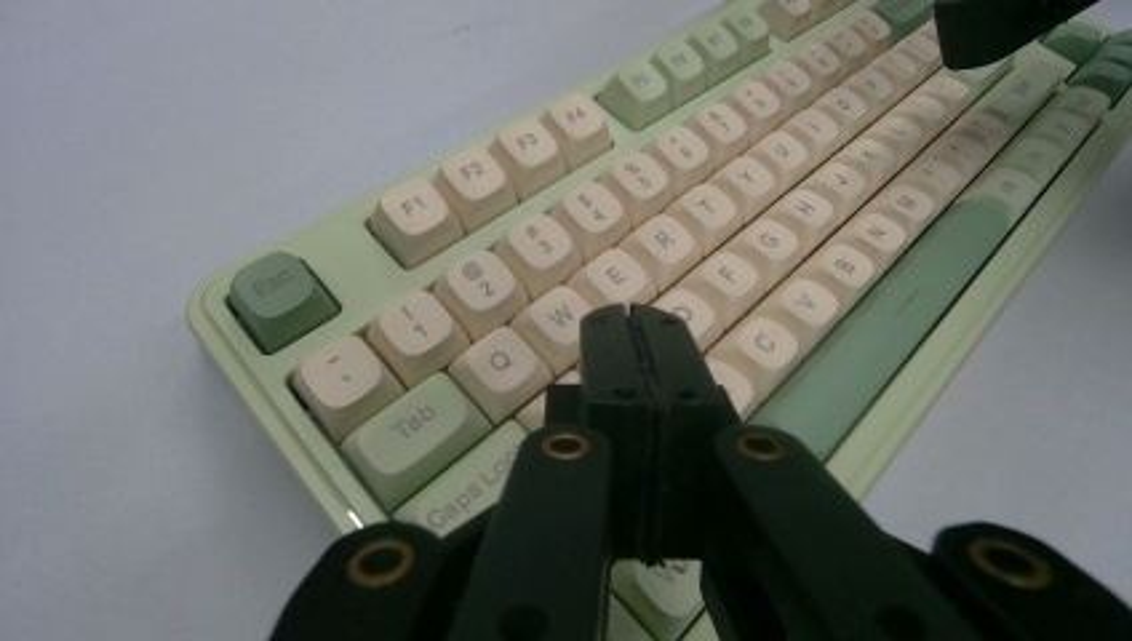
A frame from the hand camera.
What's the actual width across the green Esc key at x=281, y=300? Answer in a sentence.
Side to side, the width of the green Esc key at x=281, y=300 is about 1.9 cm.
